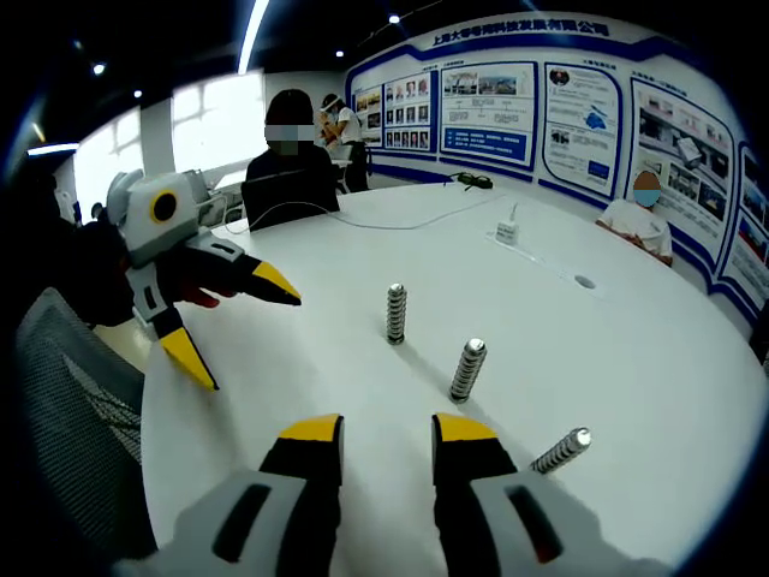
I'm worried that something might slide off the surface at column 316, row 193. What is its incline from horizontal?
81°.
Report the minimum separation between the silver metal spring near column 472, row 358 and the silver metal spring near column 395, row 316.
0.07 m.
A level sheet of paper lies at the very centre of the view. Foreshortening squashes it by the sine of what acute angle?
33°.
